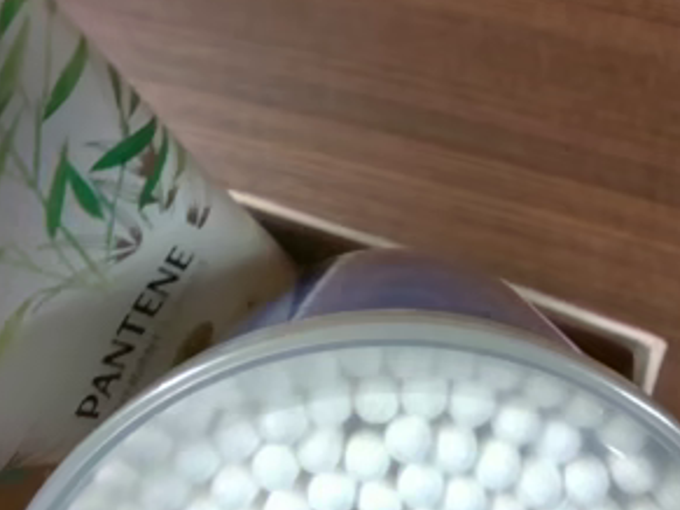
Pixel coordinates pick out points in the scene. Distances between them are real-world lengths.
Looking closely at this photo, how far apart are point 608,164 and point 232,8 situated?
0.518 ft

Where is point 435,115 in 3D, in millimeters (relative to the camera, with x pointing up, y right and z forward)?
(52, 36, 281)

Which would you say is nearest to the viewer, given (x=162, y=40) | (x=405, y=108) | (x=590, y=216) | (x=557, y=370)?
(x=557, y=370)

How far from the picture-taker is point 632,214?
0.26 meters

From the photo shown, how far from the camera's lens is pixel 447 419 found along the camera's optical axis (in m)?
0.07

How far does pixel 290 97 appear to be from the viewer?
11.58 inches

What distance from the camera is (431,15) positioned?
11.36 inches

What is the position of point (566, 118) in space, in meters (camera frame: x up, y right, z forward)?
(0.050, 0.083, 0.270)

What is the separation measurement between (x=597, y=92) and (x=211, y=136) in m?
0.15

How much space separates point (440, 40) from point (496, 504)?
0.794 ft

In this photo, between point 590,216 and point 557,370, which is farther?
point 590,216

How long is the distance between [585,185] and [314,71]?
0.11 meters

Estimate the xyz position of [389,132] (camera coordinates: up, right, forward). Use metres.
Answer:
(0.046, 0.019, 0.283)

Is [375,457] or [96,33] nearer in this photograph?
[375,457]

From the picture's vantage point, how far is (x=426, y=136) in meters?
0.28

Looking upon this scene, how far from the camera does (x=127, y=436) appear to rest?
7.0cm

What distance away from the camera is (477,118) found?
277 millimetres

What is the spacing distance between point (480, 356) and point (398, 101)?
8.94 inches

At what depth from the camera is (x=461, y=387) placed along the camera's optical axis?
68mm

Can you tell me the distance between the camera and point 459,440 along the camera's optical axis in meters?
0.07

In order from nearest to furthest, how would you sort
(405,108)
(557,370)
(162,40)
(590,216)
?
(557,370), (590,216), (405,108), (162,40)

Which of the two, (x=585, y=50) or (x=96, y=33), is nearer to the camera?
(x=585, y=50)
